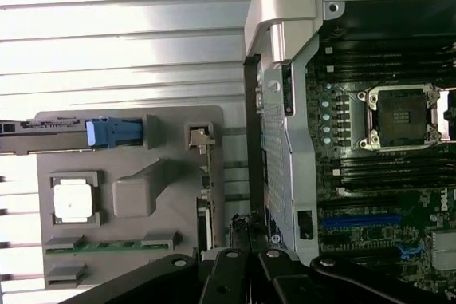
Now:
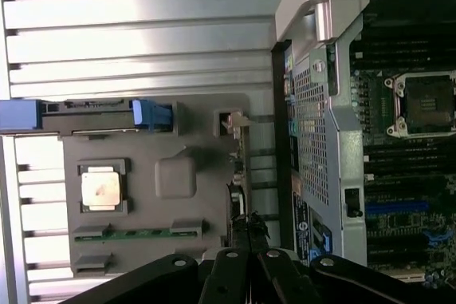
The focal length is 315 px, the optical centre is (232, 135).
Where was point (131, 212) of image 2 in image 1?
[104, 224]
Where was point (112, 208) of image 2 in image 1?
[85, 220]
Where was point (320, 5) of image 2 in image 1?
[275, 26]
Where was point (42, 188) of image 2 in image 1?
[16, 199]
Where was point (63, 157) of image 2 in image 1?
[36, 169]
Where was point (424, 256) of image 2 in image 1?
[397, 269]
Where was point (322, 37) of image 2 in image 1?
[277, 59]
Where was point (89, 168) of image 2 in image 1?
[62, 180]
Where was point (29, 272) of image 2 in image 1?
[2, 283]
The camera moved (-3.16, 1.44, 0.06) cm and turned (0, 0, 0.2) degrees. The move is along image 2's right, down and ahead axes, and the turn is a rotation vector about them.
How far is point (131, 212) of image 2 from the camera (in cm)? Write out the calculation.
Same point in image 1: (104, 224)
Lens distortion: small
With the camera's turn undone = (104, 224) rotated by (0, 0, -0.2) degrees = (104, 224)
Parallax in x = 104 - 131 = -27 px
Pixels from centre = 104 - 232 = -128 px
Depth = (focal length * move right - pixels from centre * move ahead) / parallax = (315 * (-3.16) - (-128) * 0.06) / (-27) = (-995.4 - (-7.68)) / (-27) = -987.72 / (-27) = 36.6 cm
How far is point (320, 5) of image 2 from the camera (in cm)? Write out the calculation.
Same point in image 1: (275, 26)
Lens distortion: small
With the camera's turn undone = (275, 26) rotated by (0, 0, -0.2) degrees = (275, 26)
Parallax in x = 275 - 320 = -45 px
Pixels from centre = 275 - 232 = 43 px
Depth = (focal length * move right - pixels from centre * move ahead) / parallax = (315 * (-3.16) - 43 * 0.06) / (-45) = (-995.4 - 2.58) / (-45) = -997.98 / (-45) = 22.2 cm
